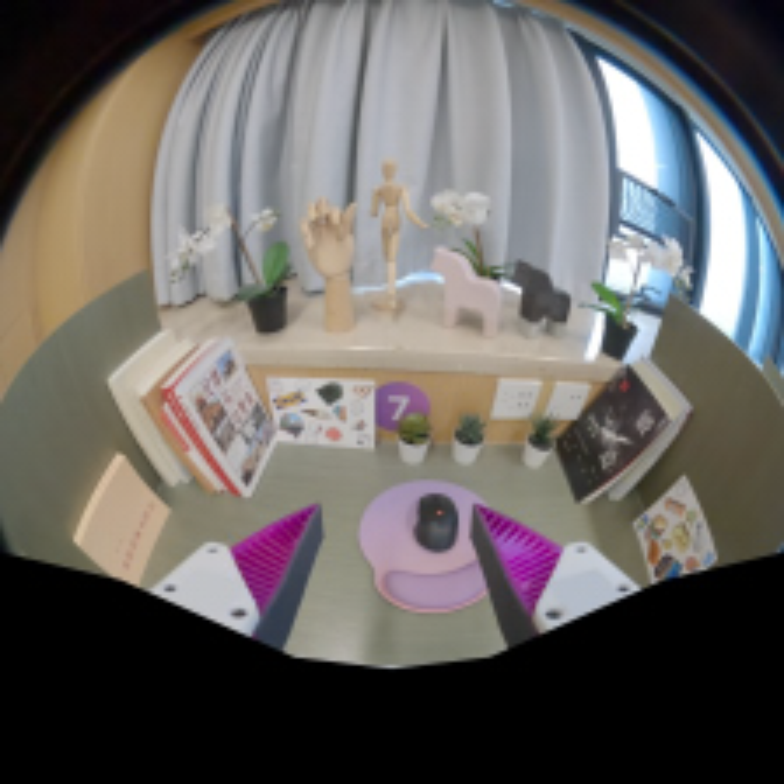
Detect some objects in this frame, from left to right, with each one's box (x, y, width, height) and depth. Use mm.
book: [161, 340, 115, 157]; 443 mm
small potted plant: [172, 206, 118, 126]; 519 mm
sticker sheet: [266, 378, 108, 70]; 582 mm
wooden hand model: [301, 200, 56, 132]; 467 mm
wooden mannequin figure: [371, 161, 56, 151]; 504 mm
purple round sign: [374, 382, 56, 48]; 572 mm
small potted plant: [399, 413, 31, 53]; 547 mm
white orchid pot: [399, 441, 31, 25]; 561 mm
black computer mouse: [413, 494, 45, 59]; 421 mm
pink horse figurine: [430, 248, 70, 88]; 529 mm
small potted plant: [452, 413, 34, 53]; 557 mm
white orchid pot: [452, 438, 31, 28]; 562 mm
black animal figurine: [511, 262, 59, 74]; 510 mm
small potted plant: [522, 413, 34, 56]; 553 mm
white orchid pot: [522, 438, 31, 31]; 551 mm
book: [556, 360, 134, 144]; 439 mm

